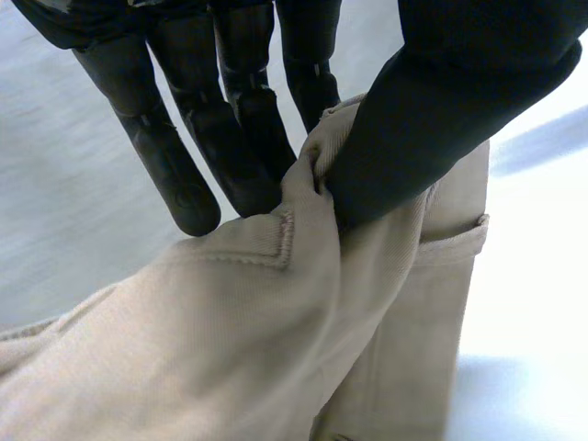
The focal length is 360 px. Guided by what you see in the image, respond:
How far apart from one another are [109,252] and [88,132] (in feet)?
0.64

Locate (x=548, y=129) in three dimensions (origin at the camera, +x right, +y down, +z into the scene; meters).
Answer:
(0.246, -0.092, 0.347)

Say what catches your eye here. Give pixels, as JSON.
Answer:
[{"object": "beige cloth", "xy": [231, 341]}]

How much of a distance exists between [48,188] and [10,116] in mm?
116

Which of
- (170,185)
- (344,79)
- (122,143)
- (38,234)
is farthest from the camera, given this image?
(344,79)

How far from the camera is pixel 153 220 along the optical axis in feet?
1.97

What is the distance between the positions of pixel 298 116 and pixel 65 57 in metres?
0.46

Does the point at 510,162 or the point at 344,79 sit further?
the point at 344,79

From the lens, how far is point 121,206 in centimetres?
57.8

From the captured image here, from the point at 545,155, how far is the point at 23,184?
2.089 ft

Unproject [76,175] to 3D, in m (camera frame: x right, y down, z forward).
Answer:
(-0.335, -0.075, 0.549)

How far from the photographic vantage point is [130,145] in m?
0.60

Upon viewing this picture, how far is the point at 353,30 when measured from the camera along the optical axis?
40.81 inches

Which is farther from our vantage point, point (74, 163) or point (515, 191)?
point (74, 163)

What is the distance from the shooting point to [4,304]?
46.8 centimetres

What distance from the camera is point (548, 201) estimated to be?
272mm

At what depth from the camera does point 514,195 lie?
12.00 inches

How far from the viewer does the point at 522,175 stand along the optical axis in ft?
1.05
